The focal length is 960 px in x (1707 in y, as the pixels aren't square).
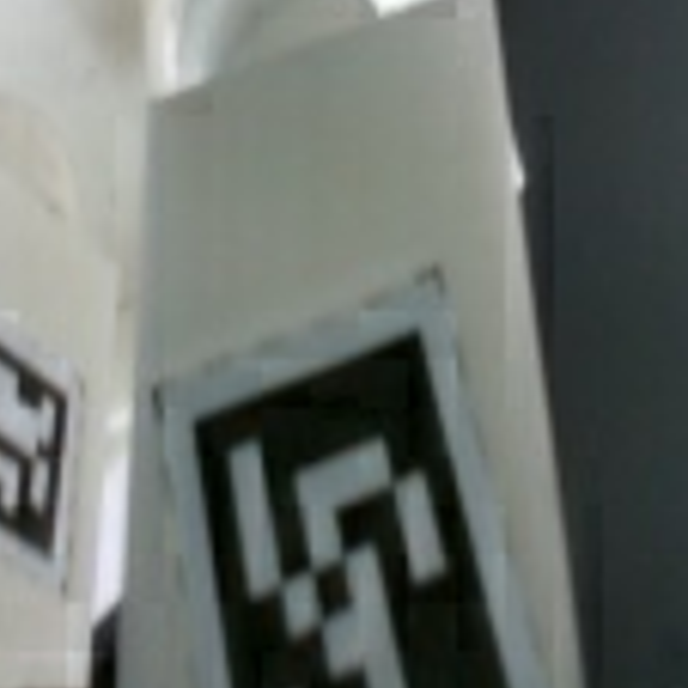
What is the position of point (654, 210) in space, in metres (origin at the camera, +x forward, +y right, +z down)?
(0.259, 0.081, -0.020)

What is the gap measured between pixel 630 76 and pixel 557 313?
1.64 inches

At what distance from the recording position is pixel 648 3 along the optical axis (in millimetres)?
236

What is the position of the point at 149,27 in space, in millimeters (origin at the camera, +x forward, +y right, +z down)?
(196, -40, -37)

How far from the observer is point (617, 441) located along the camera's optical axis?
28.7cm

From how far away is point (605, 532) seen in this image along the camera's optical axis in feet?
0.982

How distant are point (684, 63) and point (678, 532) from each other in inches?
3.79

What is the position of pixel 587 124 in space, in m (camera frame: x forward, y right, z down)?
(0.245, 0.061, -0.031)

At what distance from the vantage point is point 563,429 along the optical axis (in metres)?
0.280

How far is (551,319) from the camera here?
0.265 metres

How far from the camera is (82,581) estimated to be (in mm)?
166

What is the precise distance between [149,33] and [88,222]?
0.109 ft

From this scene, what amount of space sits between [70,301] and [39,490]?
2.5 cm

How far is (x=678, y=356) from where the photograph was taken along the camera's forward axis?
28.0 cm

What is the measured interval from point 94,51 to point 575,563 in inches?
6.86

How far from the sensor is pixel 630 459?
0.952 ft

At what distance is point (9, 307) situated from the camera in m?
0.172
